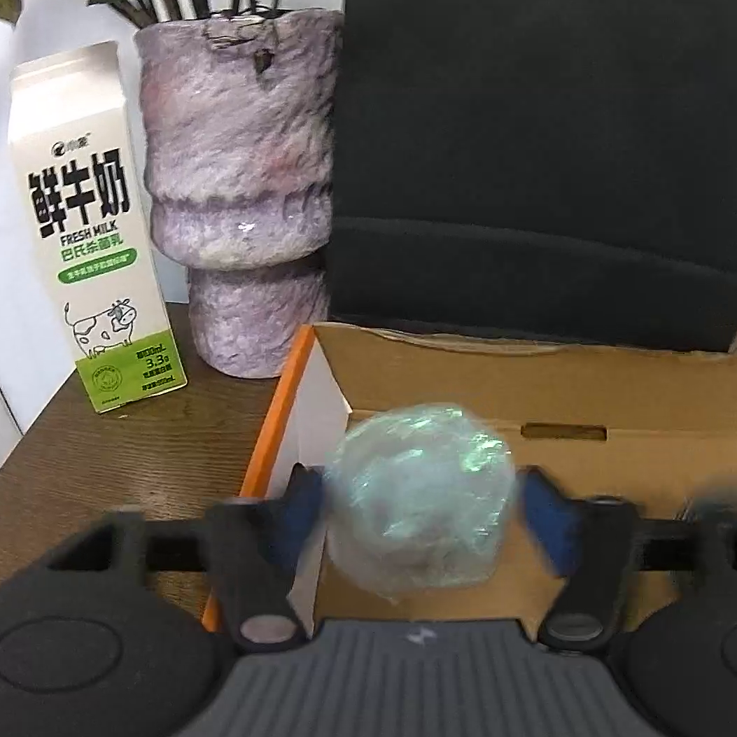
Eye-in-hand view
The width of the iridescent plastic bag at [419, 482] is 0.05 m.
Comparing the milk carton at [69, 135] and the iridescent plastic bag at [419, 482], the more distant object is the milk carton.
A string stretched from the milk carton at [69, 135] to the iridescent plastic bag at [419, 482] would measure 0.25 m.
